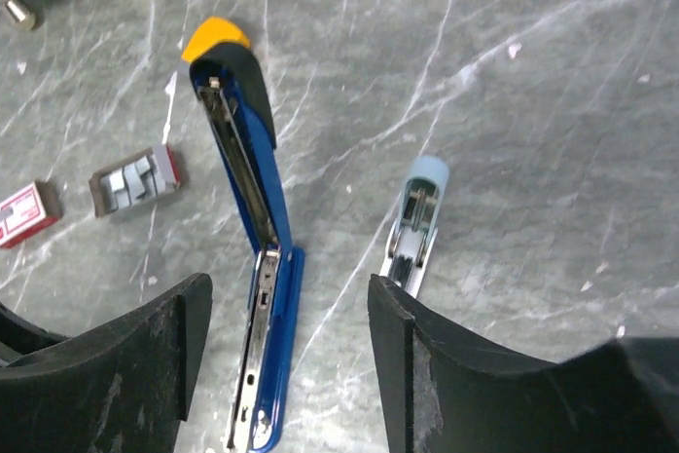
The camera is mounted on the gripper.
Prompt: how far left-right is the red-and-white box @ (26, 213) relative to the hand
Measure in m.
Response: Left 0.244 m

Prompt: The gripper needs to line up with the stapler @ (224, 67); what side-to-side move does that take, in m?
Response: Left 0.030 m

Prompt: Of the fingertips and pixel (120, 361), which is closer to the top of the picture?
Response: The fingertips

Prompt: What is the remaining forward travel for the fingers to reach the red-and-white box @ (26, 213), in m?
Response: 0.170 m

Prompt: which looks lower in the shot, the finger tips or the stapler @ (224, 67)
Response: The finger tips

